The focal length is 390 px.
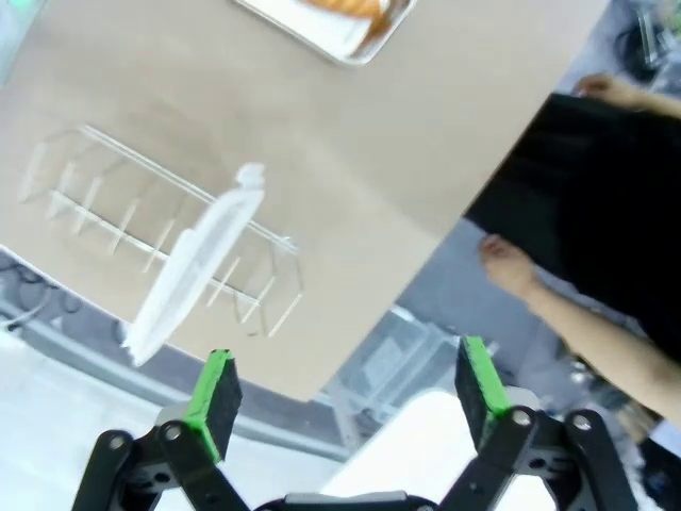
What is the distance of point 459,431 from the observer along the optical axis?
28.26 inches

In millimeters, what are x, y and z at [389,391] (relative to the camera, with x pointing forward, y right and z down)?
(1679, 221, 576)

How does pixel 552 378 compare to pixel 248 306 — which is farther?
pixel 552 378

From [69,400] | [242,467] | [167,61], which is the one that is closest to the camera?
[167,61]

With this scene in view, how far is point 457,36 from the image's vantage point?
15.95 inches

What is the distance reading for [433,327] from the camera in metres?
1.708

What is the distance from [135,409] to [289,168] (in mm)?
1465

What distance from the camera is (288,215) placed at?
1.482 ft

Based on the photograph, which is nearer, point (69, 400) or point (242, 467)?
point (69, 400)

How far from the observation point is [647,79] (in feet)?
4.648

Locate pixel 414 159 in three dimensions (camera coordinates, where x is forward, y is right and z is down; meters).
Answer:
(0.460, 0.090, -0.128)

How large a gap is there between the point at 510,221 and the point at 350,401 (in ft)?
4.237

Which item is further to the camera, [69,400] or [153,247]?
[69,400]

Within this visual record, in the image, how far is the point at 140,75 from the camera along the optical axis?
1.126 feet

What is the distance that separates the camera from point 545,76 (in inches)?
17.73

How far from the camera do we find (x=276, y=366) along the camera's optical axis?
536mm

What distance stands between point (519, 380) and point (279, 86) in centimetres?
223.8

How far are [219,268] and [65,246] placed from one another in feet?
0.667

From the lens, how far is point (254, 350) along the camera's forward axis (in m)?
0.516

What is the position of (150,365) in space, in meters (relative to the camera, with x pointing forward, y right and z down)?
(1.480, -0.812, 0.436)

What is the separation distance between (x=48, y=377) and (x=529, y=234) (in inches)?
65.99

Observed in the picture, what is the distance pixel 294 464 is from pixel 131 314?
61.91 inches

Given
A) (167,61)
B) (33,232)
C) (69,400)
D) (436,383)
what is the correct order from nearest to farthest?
(167,61)
(33,232)
(69,400)
(436,383)
